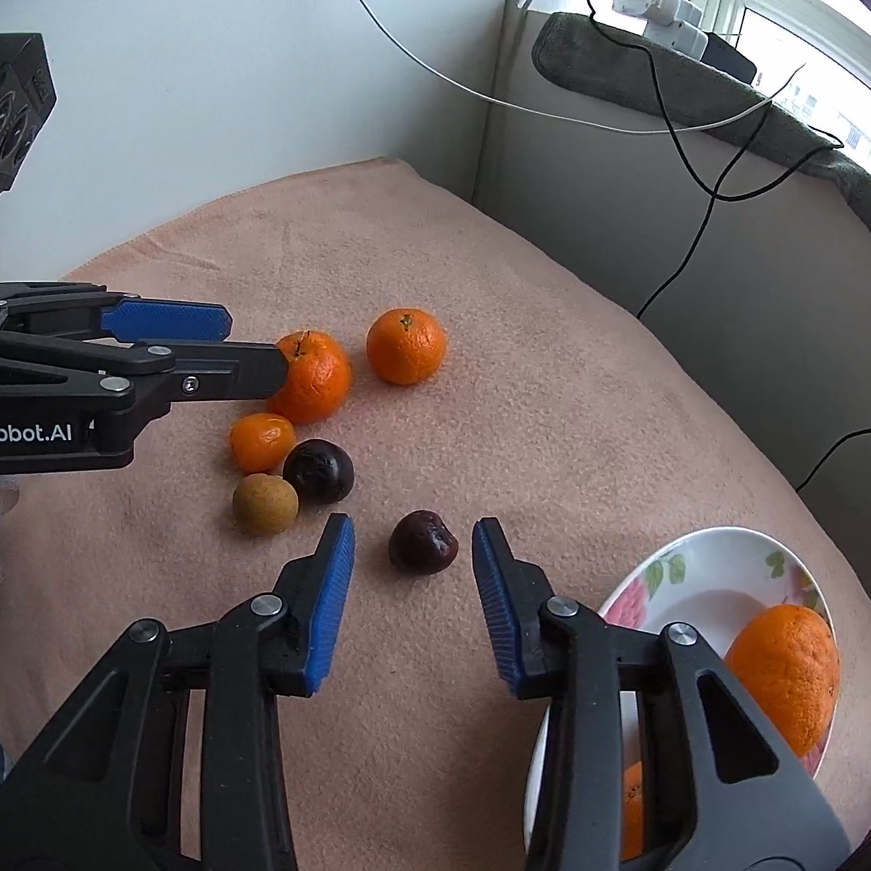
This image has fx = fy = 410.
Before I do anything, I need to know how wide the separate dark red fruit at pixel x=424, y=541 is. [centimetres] 2.4
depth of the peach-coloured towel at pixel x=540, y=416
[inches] 7.6
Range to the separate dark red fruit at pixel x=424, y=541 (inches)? 5.5
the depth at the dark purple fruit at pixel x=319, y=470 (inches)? 6.0
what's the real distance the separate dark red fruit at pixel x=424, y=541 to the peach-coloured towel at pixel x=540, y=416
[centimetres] 9.0
